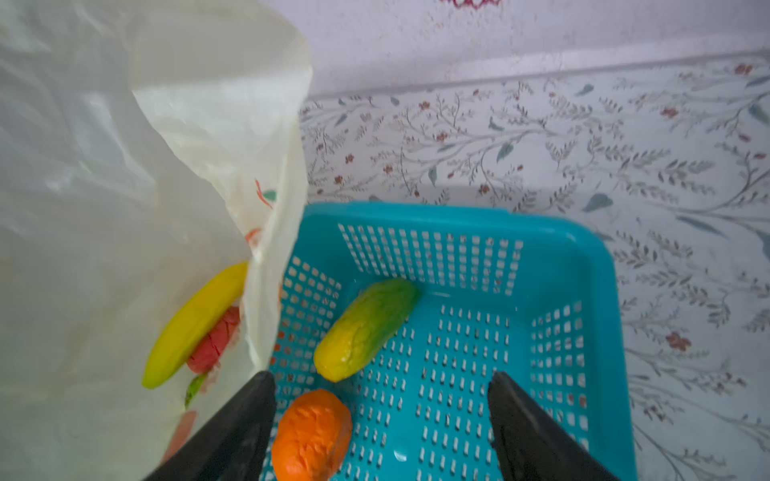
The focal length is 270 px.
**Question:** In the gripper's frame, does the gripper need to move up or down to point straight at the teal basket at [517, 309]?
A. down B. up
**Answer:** A.

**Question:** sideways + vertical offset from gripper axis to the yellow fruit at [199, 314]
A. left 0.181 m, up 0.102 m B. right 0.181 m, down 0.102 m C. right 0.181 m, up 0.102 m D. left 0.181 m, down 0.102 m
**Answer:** D.

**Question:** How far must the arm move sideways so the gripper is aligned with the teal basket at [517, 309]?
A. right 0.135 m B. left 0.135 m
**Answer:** A.

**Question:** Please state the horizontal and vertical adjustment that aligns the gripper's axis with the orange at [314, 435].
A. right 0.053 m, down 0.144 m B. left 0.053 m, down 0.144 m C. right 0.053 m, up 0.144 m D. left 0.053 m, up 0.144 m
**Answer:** B.

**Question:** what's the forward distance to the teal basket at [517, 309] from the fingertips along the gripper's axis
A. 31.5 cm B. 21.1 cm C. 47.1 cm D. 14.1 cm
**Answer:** D.

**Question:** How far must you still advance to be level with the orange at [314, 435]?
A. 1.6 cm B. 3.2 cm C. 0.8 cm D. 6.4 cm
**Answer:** D.

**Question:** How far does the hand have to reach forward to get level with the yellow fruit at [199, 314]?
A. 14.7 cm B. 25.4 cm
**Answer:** A.

